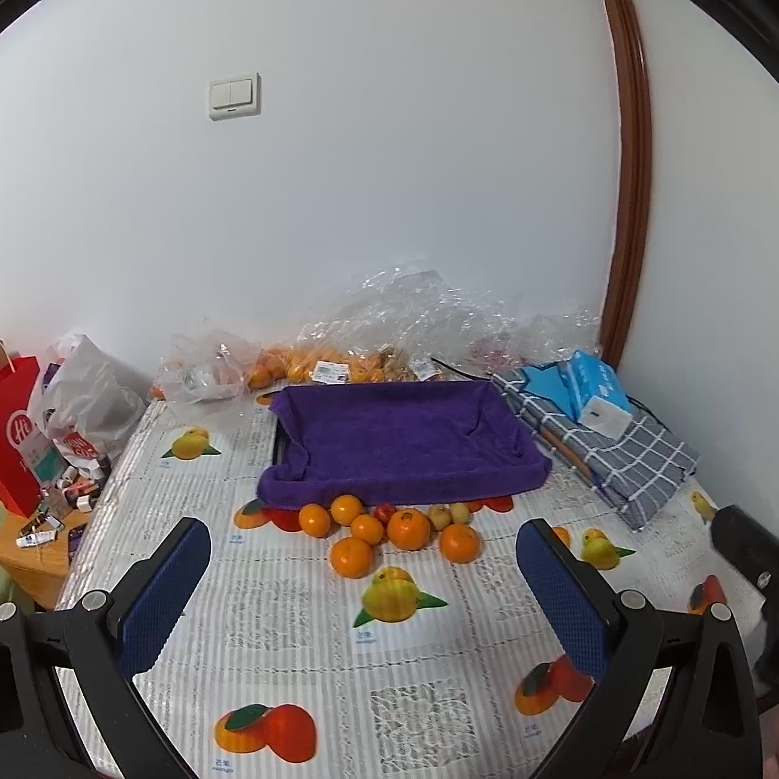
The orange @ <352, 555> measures 4 cm across.
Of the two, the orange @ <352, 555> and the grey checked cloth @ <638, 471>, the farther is the grey checked cloth.
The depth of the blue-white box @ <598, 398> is 46 cm.
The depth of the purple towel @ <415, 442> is 50 cm.
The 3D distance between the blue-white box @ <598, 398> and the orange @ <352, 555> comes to 41 cm.
